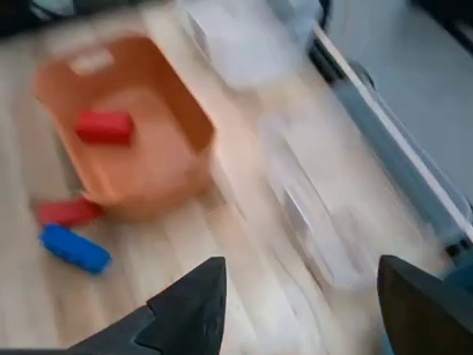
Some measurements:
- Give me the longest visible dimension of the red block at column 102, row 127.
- 6.4 cm
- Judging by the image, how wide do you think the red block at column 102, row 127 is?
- 3.5 cm
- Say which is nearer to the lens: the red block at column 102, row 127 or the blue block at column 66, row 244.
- The blue block
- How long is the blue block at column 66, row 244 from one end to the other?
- 7.3 cm
